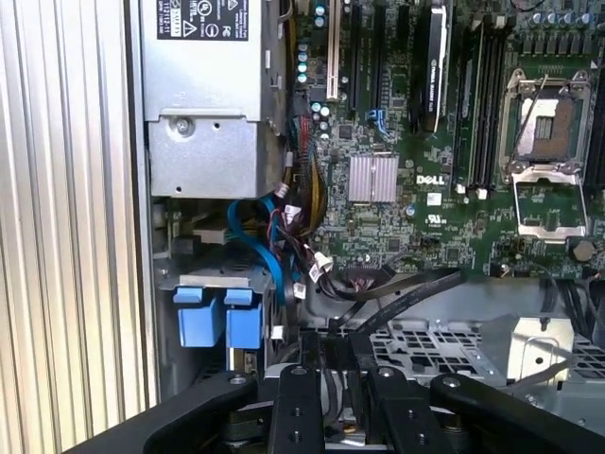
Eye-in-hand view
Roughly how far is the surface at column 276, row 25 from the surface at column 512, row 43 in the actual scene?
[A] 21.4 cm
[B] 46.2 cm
A
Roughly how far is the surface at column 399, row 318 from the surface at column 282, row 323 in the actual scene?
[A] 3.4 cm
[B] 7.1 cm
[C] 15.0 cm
C
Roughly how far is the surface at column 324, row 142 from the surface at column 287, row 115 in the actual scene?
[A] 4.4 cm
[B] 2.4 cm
A
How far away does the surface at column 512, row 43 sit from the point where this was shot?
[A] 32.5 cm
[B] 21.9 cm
A
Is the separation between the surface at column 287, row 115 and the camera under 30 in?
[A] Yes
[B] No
A
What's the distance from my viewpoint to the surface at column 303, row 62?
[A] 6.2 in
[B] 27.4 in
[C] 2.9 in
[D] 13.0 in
D
